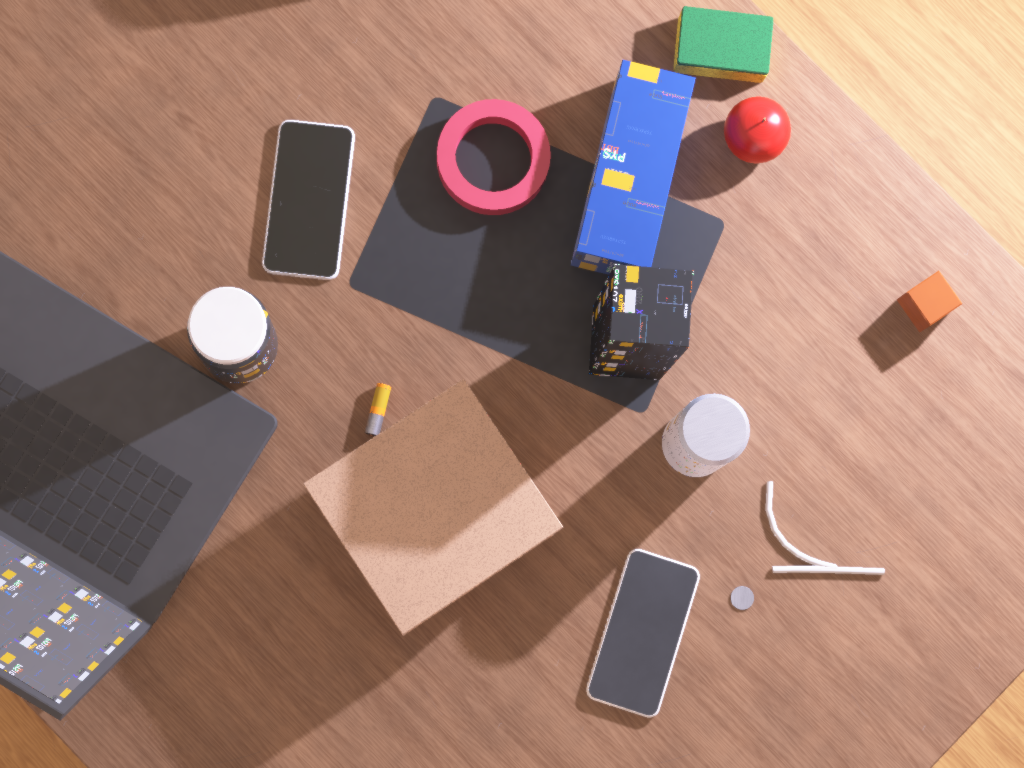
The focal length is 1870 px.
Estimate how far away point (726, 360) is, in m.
1.83
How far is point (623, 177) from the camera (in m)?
1.79
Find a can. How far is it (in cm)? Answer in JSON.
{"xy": [705, 435], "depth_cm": 170.0}
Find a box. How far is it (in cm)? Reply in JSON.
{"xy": [433, 506], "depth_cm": 171.0}
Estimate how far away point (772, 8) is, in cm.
279.7
